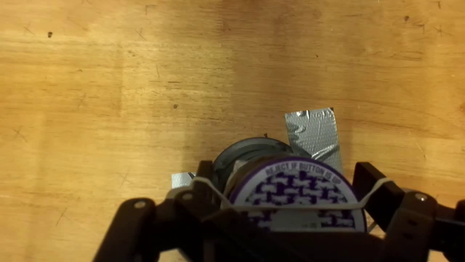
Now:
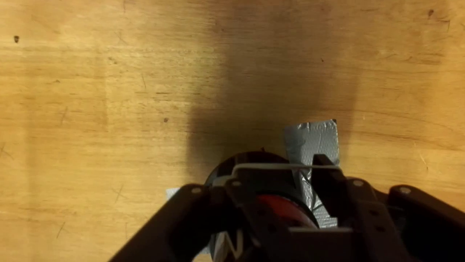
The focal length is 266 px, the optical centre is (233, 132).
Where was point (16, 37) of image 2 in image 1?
[49, 33]
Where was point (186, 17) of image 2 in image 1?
[198, 19]
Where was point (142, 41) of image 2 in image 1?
[159, 37]
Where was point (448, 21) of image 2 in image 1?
[422, 25]
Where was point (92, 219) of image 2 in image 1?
[94, 205]
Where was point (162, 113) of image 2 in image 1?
[173, 100]
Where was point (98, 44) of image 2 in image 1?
[120, 40]
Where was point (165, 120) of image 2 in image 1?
[175, 106]
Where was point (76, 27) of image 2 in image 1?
[103, 25]
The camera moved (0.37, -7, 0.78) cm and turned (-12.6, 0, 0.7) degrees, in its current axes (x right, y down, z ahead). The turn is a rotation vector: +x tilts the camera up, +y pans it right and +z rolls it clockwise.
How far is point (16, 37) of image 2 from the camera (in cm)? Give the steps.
Same point in image 1: (49, 33)
Lens distortion: small
Without the rotation = (49, 33) rotated by (12.6, 0, -0.7) degrees = (26, -38)
Shift in y = -38 - 37 = -75 px
Pixels from centre = -38 - 132 = -170 px
Depth = (focal length * move down - pixels from centre * move ahead) / shift = (266 * (-7) - (-170) * 0.78) / (-75) = (-1862 - (-132.6)) / (-75) = -1729.4 / (-75) = 23.1 cm
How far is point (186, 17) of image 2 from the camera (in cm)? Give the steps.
Same point in image 1: (198, 19)
Lens distortion: small
Without the rotation = (198, 19) rotated by (12.6, 0, -0.7) degrees = (191, -58)
Shift in y = -58 - 17 = -75 px
Pixels from centre = -58 - 132 = -190 px
Depth = (focal length * move down - pixels from centre * move ahead) / shift = (266 * (-7) - (-190) * 0.78) / (-75) = (-1862 - (-148.2)) / (-75) = -1713.8 / (-75) = 22.9 cm
